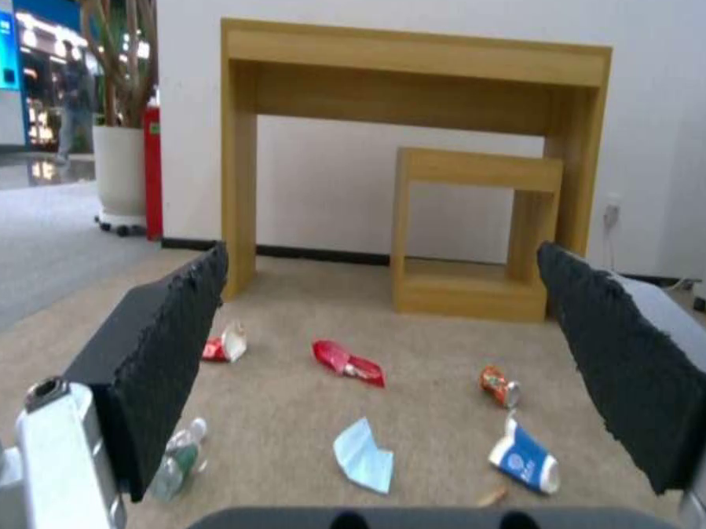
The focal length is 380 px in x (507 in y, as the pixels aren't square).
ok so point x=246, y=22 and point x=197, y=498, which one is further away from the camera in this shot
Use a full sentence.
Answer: Looking at point x=246, y=22 and point x=197, y=498, the one further back is point x=246, y=22.
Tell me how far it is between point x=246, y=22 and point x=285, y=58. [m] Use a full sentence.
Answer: The direct distance between point x=246, y=22 and point x=285, y=58 works out to 0.16m.
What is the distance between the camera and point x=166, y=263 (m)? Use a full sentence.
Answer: Seen from the camera, point x=166, y=263 lies at a depth of 1.77m.
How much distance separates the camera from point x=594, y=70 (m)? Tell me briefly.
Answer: In this image, the depth of point x=594, y=70 is roughly 1.28m.
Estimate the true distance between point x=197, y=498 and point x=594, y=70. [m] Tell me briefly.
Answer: Straight-line distance, point x=197, y=498 to point x=594, y=70: 1.49m.
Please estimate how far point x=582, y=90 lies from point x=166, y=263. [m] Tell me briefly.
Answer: The 3D distance between point x=582, y=90 and point x=166, y=263 comes to 1.81m.
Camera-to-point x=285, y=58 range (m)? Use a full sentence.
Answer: Seen from the camera, point x=285, y=58 lies at a depth of 1.28m.
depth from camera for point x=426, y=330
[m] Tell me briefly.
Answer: The distance between the lens and point x=426, y=330 is 1.29m.
